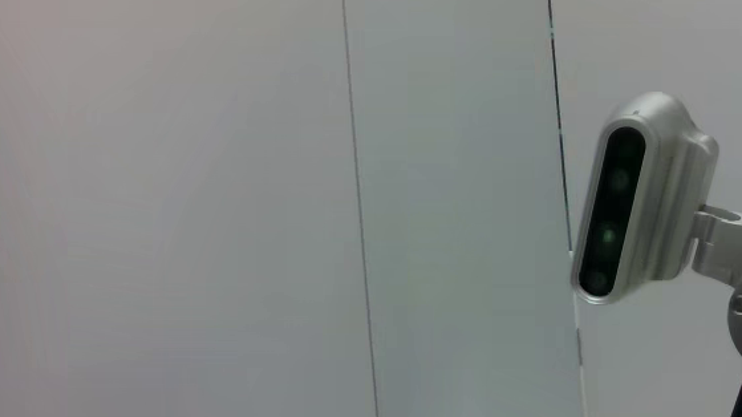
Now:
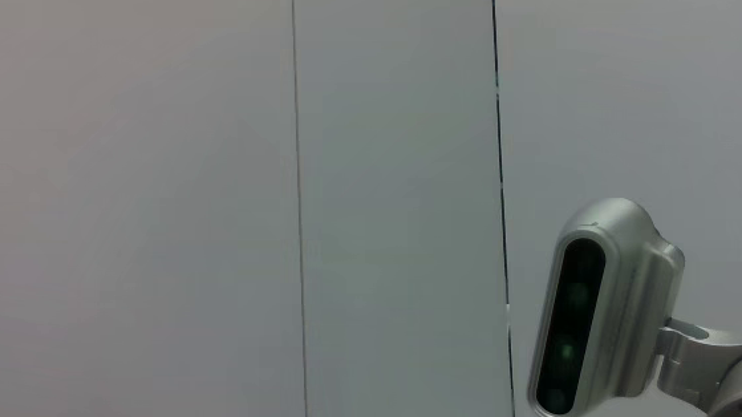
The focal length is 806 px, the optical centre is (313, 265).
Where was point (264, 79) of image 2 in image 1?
[319, 29]
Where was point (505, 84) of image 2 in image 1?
[561, 19]
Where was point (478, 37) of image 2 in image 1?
out of view
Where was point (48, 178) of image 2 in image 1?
[124, 136]
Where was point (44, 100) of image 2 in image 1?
[116, 63]
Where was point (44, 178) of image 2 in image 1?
[121, 136]
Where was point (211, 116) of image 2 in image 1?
[271, 69]
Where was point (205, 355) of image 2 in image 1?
[277, 297]
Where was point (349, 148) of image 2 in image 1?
[406, 92]
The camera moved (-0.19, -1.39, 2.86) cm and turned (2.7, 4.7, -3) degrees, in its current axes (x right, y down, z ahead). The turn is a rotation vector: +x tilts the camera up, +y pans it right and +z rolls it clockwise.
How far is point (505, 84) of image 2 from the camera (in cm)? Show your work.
Match in image 1: (561, 19)
Lens distortion: small
Corrected for the turn = (561, 19) rotated by (-2.7, -4.7, 3) degrees = (499, 76)
Parallax in y = 76 − 84 = -8 px, too small to triangulate
Estimated depth ≈ 89.5 cm
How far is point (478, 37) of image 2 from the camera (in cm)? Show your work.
Match in image 1: out of view, so can't triangulate
Estimated depth ≈ 87.6 cm
